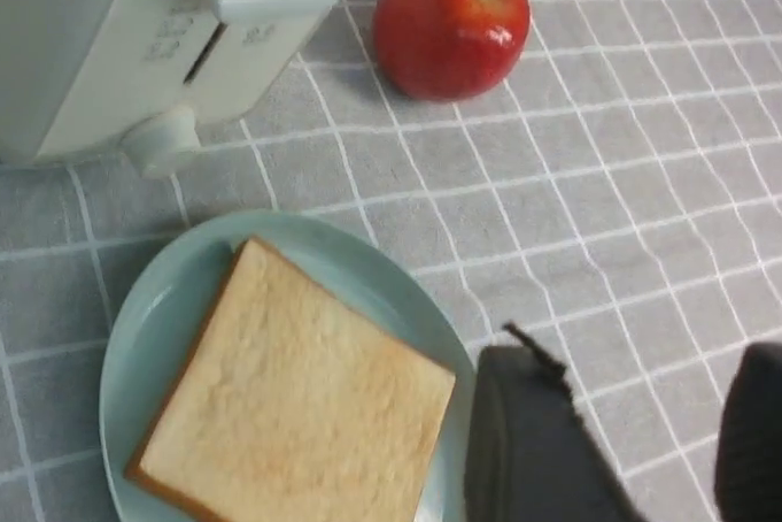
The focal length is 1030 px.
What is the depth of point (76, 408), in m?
0.395
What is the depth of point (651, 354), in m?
0.564
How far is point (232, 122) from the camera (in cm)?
50.0
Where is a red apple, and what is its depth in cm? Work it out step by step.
Position in the image: (453, 13)
Opposite edges: (374, 40), (528, 5)
Span in the image = √((528 - 374)² + (40 - 5)²) = 158 px
True span ≈ 8.1 cm
Depth = focal length × true span / span in the image = 1030 × 8.1 / 158 = 52.8 cm
